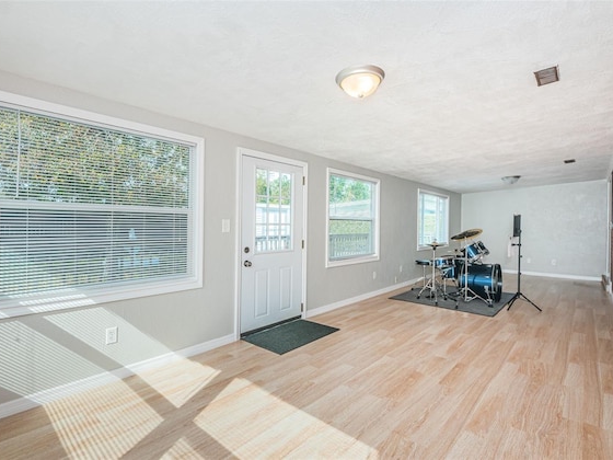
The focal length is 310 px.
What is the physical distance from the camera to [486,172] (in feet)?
17.9

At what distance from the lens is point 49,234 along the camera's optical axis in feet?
7.71

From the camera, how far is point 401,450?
1.74m

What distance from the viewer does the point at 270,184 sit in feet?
12.4

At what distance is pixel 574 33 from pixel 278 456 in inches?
107

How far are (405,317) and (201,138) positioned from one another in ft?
11.0

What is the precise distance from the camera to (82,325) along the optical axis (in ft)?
8.04

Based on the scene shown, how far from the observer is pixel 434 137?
3.47 meters

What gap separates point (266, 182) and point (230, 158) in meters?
0.54

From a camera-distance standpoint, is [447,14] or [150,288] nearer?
[447,14]

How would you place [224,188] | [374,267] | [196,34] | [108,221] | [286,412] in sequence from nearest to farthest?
[196,34] → [286,412] → [108,221] → [224,188] → [374,267]

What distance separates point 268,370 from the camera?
2723 mm

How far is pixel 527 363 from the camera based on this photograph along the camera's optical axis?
110 inches

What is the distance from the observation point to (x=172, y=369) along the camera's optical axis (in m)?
2.77

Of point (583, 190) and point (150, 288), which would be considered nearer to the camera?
point (150, 288)

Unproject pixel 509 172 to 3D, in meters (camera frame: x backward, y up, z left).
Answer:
(-5.48, 1.02, -3.61)

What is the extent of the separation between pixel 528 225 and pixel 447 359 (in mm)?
6512

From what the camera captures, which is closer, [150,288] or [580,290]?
[150,288]

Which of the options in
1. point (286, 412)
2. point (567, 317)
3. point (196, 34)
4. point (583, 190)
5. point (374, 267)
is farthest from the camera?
point (583, 190)

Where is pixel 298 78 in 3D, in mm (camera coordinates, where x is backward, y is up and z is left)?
(-2143, 1032, 53)

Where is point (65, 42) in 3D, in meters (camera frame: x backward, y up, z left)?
(-1.79, 1.04, 1.34)

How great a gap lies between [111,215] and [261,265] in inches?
63.1

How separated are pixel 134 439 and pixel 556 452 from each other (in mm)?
2398
